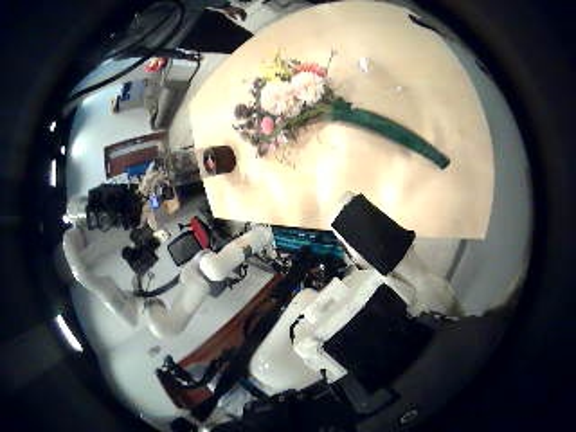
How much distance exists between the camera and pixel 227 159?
0.47 m

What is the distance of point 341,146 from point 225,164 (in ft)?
1.30

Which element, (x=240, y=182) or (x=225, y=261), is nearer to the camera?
(x=225, y=261)

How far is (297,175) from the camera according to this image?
1.271 feet

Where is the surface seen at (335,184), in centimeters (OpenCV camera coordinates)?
(13.3, -7.2, 33.3)

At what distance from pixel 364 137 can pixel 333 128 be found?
0.242ft

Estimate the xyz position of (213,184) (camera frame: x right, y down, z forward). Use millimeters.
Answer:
(-398, -160, 709)

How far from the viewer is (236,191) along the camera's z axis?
601 millimetres

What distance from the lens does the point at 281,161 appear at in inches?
15.66

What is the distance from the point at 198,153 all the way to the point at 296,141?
31.3 centimetres

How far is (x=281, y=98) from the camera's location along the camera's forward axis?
298mm

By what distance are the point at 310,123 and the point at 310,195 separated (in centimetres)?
19.6

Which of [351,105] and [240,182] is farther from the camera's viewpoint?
[240,182]

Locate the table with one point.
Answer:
(423, 171)

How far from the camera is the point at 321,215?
395 millimetres

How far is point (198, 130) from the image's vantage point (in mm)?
598

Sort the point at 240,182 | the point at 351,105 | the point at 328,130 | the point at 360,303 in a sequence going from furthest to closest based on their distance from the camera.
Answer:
the point at 240,182 → the point at 328,130 → the point at 351,105 → the point at 360,303

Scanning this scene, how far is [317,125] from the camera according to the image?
0.961 ft
